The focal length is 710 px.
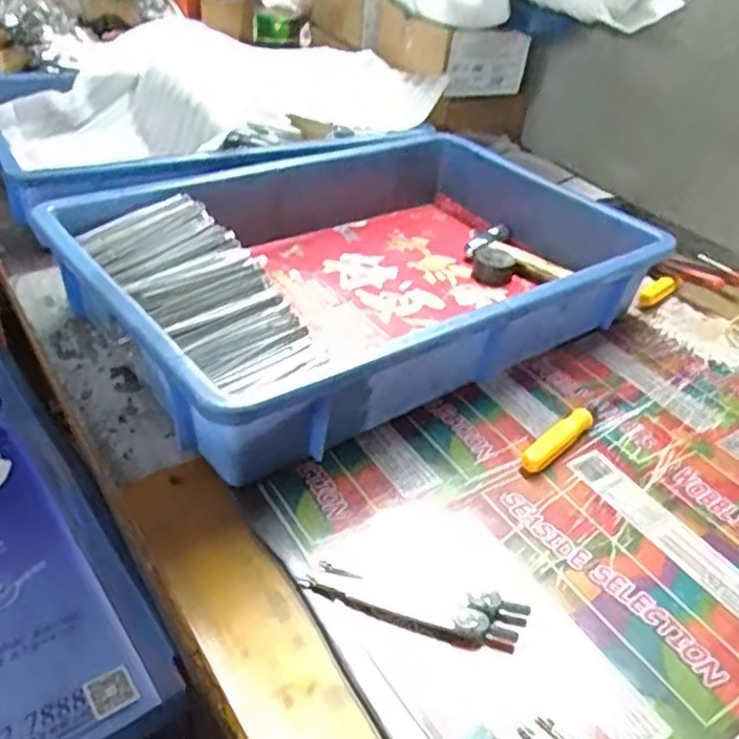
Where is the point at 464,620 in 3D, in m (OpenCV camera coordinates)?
(0.048, 0.127, 0.358)

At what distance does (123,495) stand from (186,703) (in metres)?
0.125

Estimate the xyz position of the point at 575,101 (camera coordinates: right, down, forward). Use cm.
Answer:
(23.6, -30.6, 81.1)

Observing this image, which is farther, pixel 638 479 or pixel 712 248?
pixel 712 248

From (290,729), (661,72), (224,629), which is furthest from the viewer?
(661,72)

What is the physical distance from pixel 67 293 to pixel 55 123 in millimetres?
331

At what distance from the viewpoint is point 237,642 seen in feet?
1.127

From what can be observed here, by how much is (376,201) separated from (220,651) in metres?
0.487

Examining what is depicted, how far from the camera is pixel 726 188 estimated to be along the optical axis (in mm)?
728

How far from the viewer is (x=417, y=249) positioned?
0.686 metres

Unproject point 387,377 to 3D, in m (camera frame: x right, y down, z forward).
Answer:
(0.011, 0.005, 0.435)

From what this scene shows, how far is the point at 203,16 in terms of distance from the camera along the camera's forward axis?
106.8 centimetres

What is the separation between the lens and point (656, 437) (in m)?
0.503

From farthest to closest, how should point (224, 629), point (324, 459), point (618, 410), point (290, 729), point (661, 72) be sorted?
point (661, 72) → point (618, 410) → point (324, 459) → point (224, 629) → point (290, 729)

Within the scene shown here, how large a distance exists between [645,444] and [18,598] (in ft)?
1.547

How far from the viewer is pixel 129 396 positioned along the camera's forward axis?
0.483 meters

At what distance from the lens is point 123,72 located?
0.803 m

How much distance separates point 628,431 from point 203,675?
0.329 meters

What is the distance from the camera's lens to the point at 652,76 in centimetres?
74.5

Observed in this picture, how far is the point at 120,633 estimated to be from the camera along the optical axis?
50.8 centimetres

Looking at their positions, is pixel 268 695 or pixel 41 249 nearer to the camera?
pixel 268 695

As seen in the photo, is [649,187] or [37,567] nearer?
[37,567]

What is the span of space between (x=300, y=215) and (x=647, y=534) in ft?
1.353
